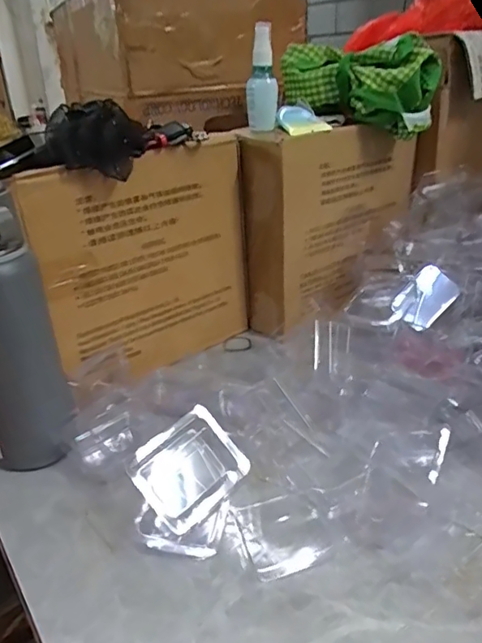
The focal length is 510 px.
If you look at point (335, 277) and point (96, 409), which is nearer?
point (96, 409)

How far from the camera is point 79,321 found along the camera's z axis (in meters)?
0.583

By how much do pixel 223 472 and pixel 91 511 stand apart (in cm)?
12.7

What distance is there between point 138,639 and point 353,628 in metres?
0.151

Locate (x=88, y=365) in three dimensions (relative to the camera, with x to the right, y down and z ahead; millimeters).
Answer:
(-180, 52, 608)

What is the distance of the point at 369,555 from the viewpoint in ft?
1.342

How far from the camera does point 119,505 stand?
47.6 centimetres

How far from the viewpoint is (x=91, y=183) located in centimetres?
54.4

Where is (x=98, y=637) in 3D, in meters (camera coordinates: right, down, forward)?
(-0.101, 0.224, 0.364)

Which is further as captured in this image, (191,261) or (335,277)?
(335,277)

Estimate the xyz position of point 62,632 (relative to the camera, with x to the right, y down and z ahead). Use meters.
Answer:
(-0.128, 0.223, 0.368)

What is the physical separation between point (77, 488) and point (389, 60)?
62.0 centimetres

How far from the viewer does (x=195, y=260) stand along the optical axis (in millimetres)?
665

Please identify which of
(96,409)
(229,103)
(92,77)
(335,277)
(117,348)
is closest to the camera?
(96,409)

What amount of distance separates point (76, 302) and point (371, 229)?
0.446 m

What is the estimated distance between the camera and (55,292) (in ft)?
1.835

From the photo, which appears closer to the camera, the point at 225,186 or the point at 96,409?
the point at 96,409

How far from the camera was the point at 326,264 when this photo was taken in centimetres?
73.5

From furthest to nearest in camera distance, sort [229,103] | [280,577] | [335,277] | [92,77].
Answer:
[92,77]
[229,103]
[335,277]
[280,577]

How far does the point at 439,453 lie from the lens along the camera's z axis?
0.493 m

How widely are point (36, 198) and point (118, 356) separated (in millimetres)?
204

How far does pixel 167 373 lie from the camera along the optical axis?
627 millimetres

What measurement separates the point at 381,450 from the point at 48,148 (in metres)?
0.445
